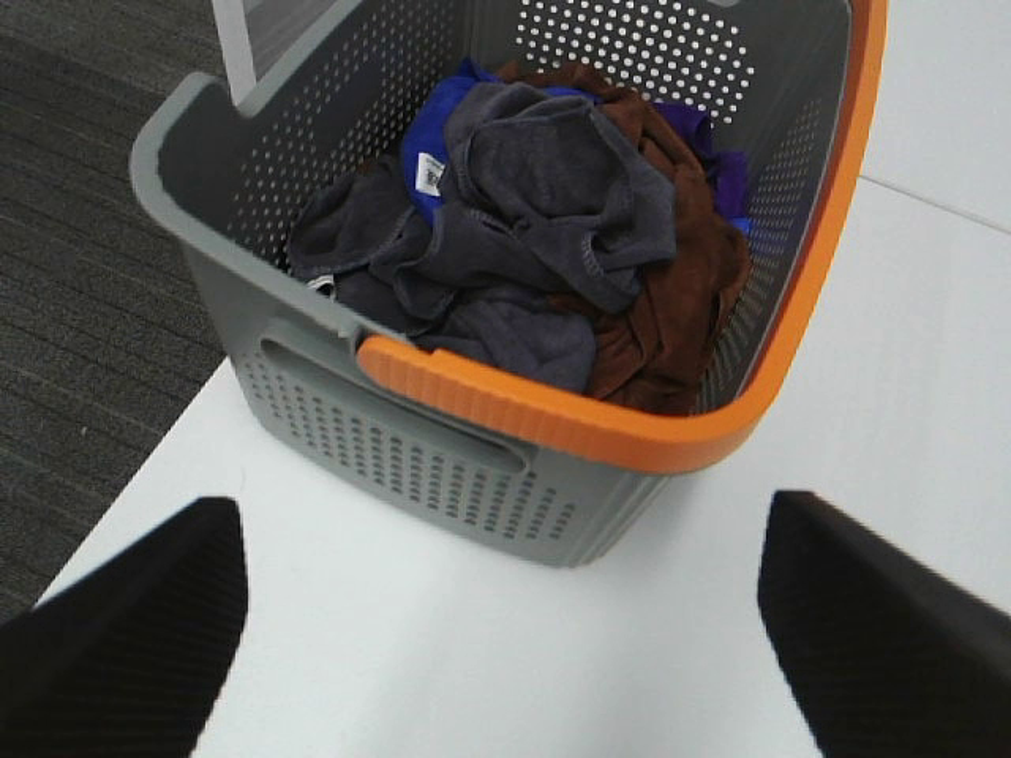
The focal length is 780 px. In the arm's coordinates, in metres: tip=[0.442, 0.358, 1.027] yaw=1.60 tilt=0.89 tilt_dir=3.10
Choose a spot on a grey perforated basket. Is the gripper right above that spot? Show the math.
Grey perforated basket: pixel (458, 466)
Spot straight below the gripper: (432, 716)
Gap right in the image: about 0.004 m
Gap up in the image: about 0.092 m
Image right, in the arm's axes = (cos(yaw), sin(yaw)) = (cos(1.60), sin(1.60)) = (-0.029, 1.000)
Image up, in the arm's axes = (-sin(yaw), cos(yaw)) = (-1.000, -0.029)
Move = gap right * image right + gap up * image up = 0.004 * (-0.029, 1.000) + 0.092 * (-1.000, -0.029) = (-0.092, 0.001) m
Target = tip + move = (0.442, 0.358) + (-0.092, 0.001) = (0.350, 0.359) m
Distance to move = sqrt((-0.092)^2 + 0.001^2) = 0.092 m
Lined up (within 0.02 m)? 0.092 >= 0.02, so no
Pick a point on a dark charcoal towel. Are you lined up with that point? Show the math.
Dark charcoal towel: pixel (529, 213)
Spot straight below the gripper: (432, 716)
Gap right in the image: about 0.040 m
Gap up in the image: about 0.251 m
Image right, in the arm's axes = (cos(yaw), sin(yaw)) = (cos(1.60), sin(1.60)) = (-0.029, 1.000)
Image up, in the arm's axes = (-sin(yaw), cos(yaw)) = (-1.000, -0.029)
Move = gap right * image right + gap up * image up = 0.040 * (-0.029, 1.000) + 0.251 * (-1.000, -0.029) = (-0.252, 0.033) m
Target = tip + move = (0.442, 0.358) + (-0.252, 0.033) = (0.190, 0.391) m
Distance to move = sqrt((-0.252)^2 + 0.033^2) = 0.254 m
Lined up (within 0.02 m)? 0.254 >= 0.02, so no
